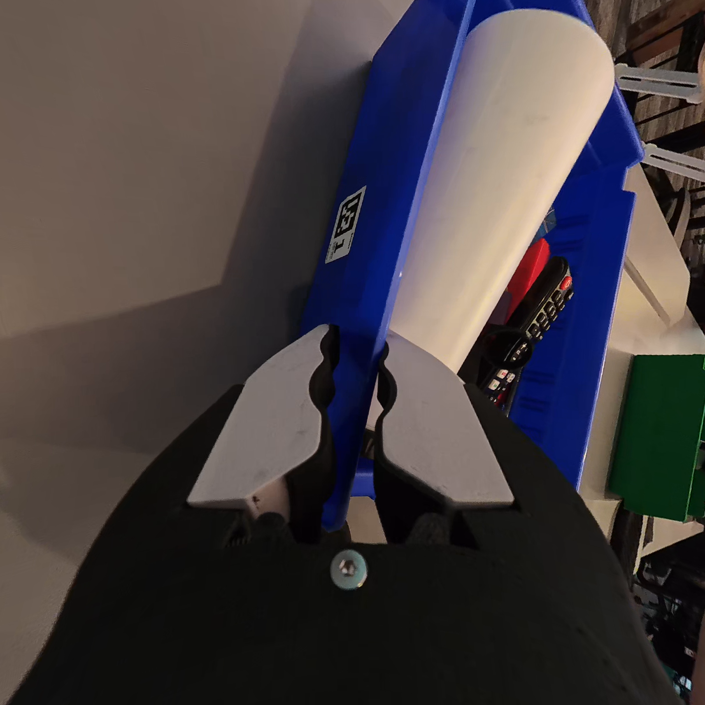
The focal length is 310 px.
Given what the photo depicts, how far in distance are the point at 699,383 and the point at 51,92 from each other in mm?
813

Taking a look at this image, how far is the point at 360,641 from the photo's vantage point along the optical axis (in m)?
0.042

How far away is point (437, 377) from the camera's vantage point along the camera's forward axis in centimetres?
9.7

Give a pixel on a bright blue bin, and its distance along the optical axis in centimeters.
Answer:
[393,228], 12.4 centimeters

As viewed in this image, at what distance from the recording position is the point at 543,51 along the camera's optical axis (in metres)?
0.128

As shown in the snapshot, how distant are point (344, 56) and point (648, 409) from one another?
71.3 cm

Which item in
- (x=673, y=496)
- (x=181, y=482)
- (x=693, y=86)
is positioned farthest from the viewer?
(x=673, y=496)

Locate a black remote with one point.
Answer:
[539,313]

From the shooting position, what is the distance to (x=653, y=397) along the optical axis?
0.556 metres

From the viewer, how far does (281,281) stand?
0.192 m

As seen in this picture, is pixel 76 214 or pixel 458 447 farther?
pixel 76 214

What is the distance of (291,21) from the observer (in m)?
0.182

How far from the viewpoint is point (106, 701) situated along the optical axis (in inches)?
1.50

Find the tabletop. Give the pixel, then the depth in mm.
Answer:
[127,139], 146 mm

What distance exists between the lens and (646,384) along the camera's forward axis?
1.871 ft

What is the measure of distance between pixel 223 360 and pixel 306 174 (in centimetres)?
12.5

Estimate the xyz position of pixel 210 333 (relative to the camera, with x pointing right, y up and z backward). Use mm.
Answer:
(-78, 11, -174)

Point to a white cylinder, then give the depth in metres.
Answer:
(494, 188), 0.136 metres

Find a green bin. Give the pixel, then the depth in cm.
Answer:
[664,434], 53.0 cm

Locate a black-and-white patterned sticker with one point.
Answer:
(345, 225)

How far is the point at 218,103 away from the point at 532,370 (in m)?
0.288

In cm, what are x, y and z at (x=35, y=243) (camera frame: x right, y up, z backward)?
(-13.2, 4.5, -13.3)

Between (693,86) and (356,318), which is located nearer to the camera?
(356,318)
